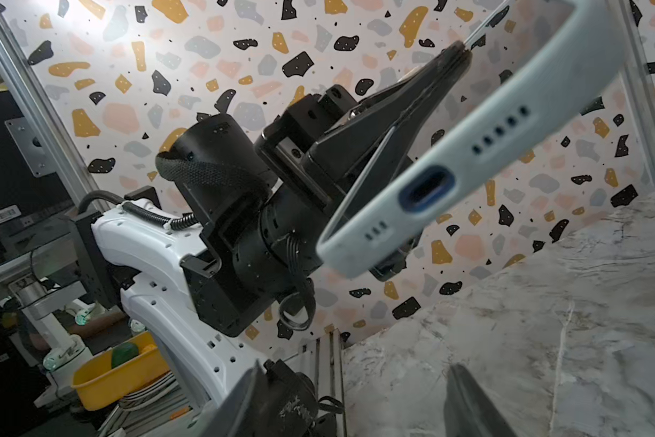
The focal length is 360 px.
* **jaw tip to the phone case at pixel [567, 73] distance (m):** 0.083
